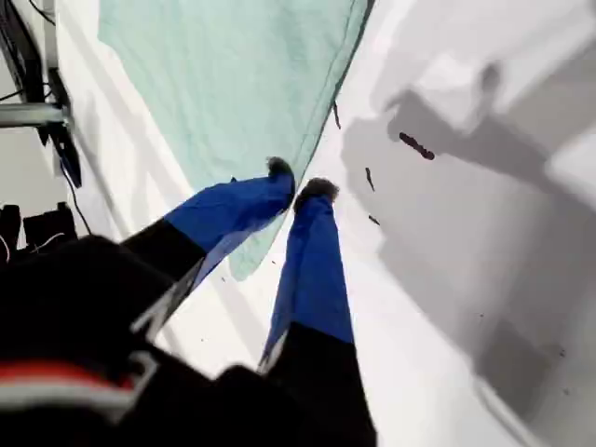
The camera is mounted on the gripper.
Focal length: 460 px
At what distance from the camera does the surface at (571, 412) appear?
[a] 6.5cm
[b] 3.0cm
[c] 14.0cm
[c]
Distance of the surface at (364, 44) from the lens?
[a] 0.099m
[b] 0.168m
[b]
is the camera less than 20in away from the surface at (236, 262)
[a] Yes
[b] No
[a]
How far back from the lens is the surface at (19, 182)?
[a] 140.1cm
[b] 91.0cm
[b]
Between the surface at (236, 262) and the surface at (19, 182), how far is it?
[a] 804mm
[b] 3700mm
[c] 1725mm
[a]
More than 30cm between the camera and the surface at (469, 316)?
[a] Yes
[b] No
[b]
